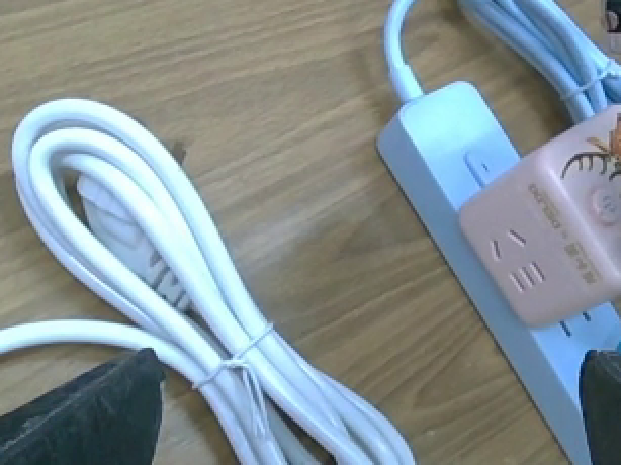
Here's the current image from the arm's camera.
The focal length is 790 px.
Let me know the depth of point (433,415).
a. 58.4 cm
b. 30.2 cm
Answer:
b
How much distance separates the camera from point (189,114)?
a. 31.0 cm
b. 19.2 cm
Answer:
a
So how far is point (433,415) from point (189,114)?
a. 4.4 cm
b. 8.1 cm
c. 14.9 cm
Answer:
c
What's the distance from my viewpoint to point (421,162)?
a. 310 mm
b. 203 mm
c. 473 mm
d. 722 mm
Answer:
a
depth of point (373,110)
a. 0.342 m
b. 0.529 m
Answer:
a
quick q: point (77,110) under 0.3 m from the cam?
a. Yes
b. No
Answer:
a
